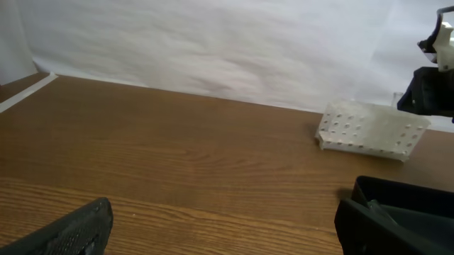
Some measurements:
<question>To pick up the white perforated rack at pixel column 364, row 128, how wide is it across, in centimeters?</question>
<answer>10.1 centimeters wide.</answer>
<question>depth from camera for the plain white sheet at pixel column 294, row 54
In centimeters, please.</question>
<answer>It's roughly 56.6 centimeters from the lens.</answer>
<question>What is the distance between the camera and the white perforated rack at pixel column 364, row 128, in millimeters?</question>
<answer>449 millimeters or so.</answer>
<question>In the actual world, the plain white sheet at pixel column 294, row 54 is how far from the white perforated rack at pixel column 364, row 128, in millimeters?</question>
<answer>I'd say 241 millimeters.</answer>
